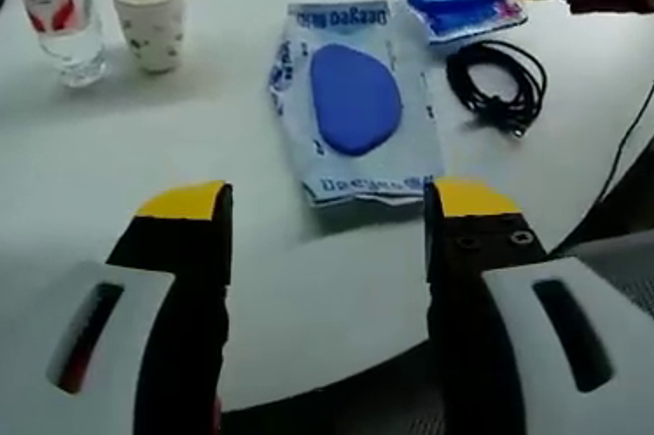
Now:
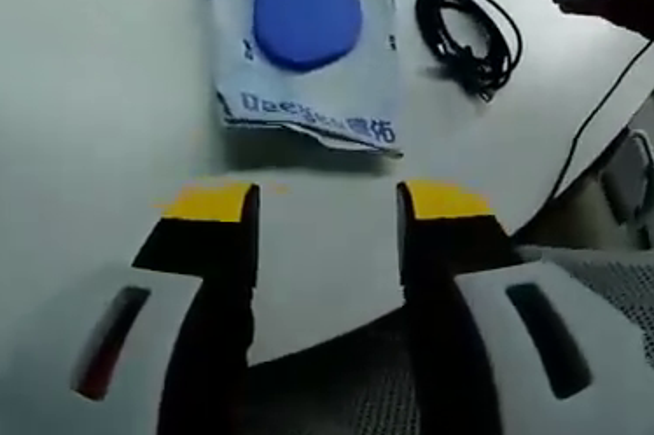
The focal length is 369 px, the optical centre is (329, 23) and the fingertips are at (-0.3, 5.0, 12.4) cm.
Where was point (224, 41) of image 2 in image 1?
[299, 145]
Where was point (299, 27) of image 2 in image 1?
[354, 119]
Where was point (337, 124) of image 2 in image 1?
[397, 186]
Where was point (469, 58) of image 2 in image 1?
[499, 105]
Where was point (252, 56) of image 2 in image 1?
[323, 151]
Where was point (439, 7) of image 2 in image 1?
[467, 67]
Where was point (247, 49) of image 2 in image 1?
[318, 147]
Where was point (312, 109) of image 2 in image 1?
[375, 180]
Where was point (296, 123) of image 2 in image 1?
[364, 193]
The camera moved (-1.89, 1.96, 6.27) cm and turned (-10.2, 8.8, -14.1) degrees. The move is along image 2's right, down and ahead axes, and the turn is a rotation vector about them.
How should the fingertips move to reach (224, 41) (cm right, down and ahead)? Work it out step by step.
Match in image 1: (299, 145)
Lens distortion: too large to triangulate
Depth by eye ≈ 19.0 cm
Right of the camera = (x − centre x) × depth ÷ focal length = (224 − 329) × 19.0 ÷ 369 = -5.4 cm
Down from the camera = (y − centre y) × depth ÷ focal length = (41 − 23) × 19.0 ÷ 369 = 0.9 cm
From the fingertips = (right, down, depth) − fingertips = (-5.4, 0.9, 19.0) − (-0.3, 5.0, 12.4) = (-5.1, -4.1, 6.6) cm
Between the fingers? no
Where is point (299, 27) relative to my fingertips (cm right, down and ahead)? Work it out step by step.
Match in image 1: (354, 119)
Lens distortion: too large to triangulate
Depth by eye ≈ 22.1 cm
Right of the camera = (x − centre x) × depth ÷ focal length = (299 − 329) × 22.1 ÷ 369 = -1.8 cm
Down from the camera = (y − centre y) × depth ÷ focal length = (27 − 23) × 22.1 ÷ 369 = 0.2 cm
From the fingertips = (right, down, depth) − fingertips = (-1.8, 0.2, 22.1) − (-0.3, 5.0, 12.4) = (-1.5, -4.8, 9.7) cm
Between the fingers? no
